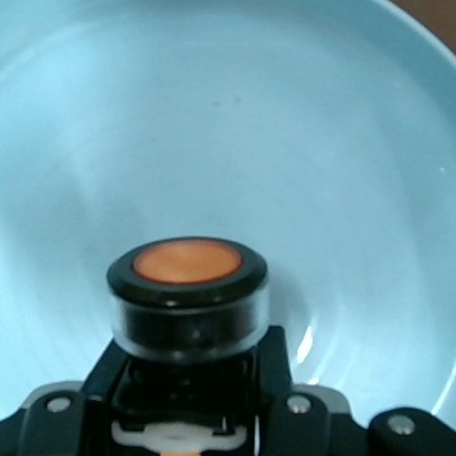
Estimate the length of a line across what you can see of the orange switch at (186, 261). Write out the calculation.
Actual size ≈ 2.4 cm
Edges: (134, 261), (241, 261)
Apparent size = 241 - 134 = 107 px
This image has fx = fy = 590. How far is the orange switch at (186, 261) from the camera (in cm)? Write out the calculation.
Distance from the camera = focal length × actual size / apparent size = 590 × 2.4 / 107 = 13.2 cm
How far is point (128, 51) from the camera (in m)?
0.15
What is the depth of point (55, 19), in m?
0.15
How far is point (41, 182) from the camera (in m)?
0.16
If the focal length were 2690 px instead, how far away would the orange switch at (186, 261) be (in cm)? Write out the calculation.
Distance from the camera = focal length × actual size / apparent size = 2690 × 2.4 / 107 = 60.3 cm
